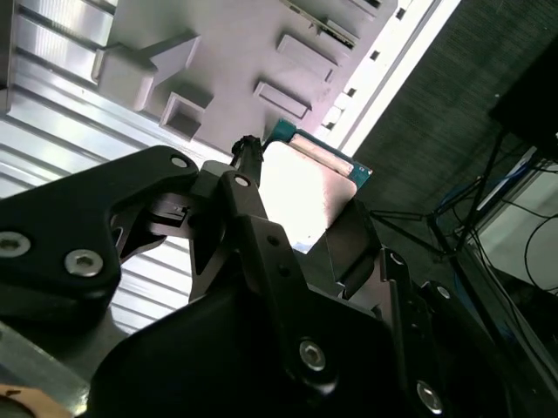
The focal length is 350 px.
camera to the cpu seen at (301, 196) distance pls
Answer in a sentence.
The cpu seen at (301, 196) appears at a camera distance of 150 mm.

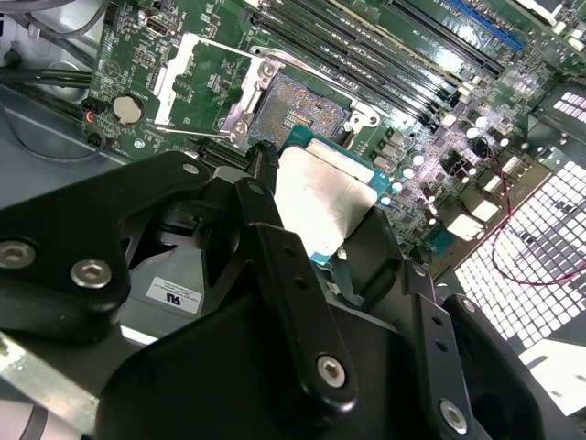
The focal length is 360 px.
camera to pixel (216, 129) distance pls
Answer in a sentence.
Pixel (216, 129) appears at a camera distance of 273 mm.

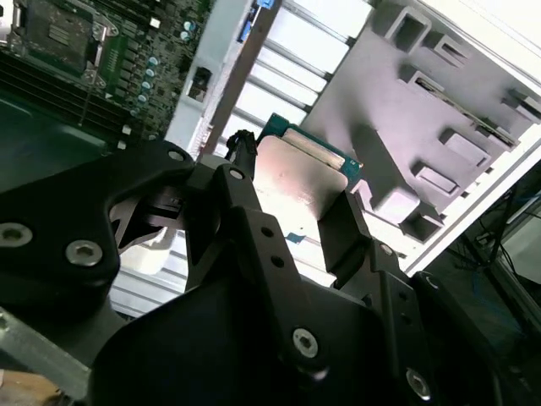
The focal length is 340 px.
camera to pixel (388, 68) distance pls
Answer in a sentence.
Pixel (388, 68) appears at a camera distance of 341 mm.

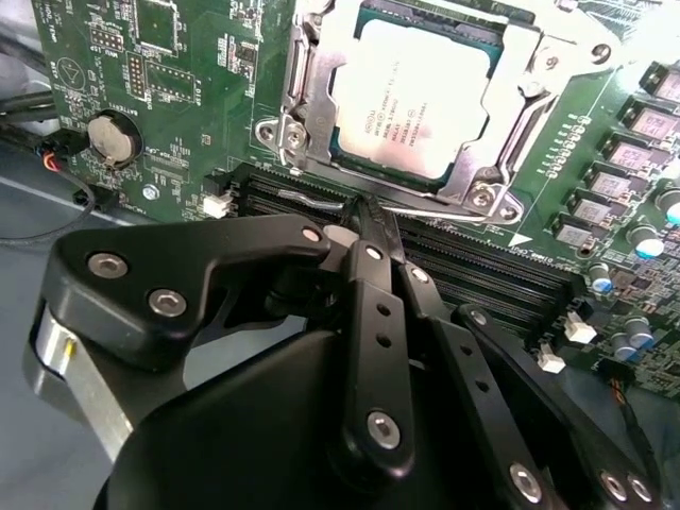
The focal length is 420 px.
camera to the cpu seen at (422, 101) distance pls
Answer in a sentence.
The cpu seen at (422, 101) appears at a camera distance of 131 mm.

